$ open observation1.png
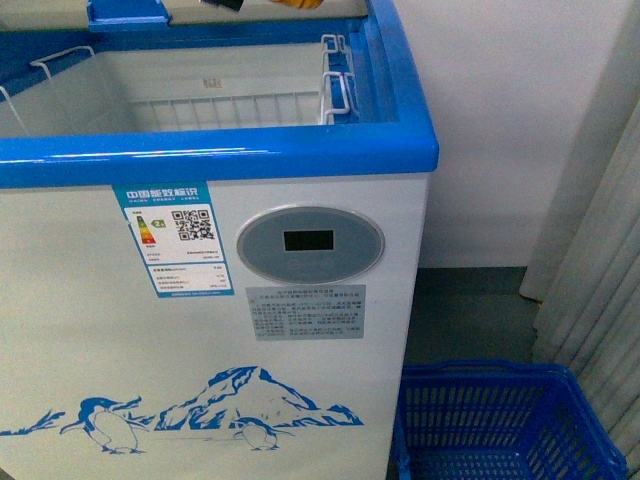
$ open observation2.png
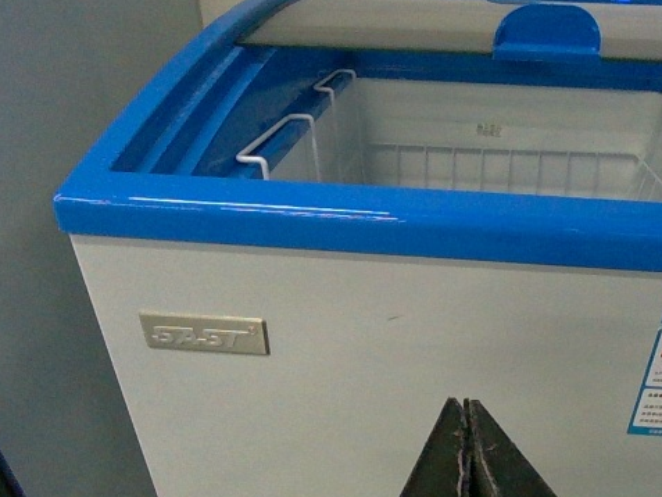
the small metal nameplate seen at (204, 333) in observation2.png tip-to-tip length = 0.068 meters
